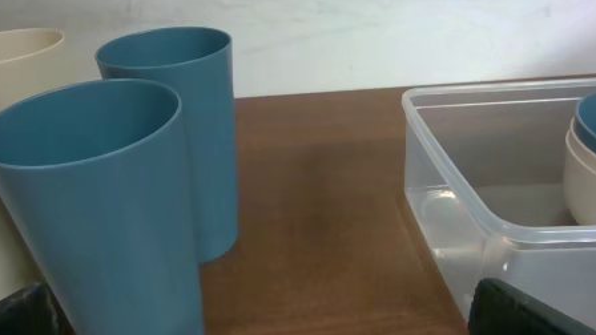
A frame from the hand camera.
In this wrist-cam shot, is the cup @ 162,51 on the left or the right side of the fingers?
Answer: left
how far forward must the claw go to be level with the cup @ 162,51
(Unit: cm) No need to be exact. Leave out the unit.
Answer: 27
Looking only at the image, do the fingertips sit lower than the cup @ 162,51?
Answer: yes
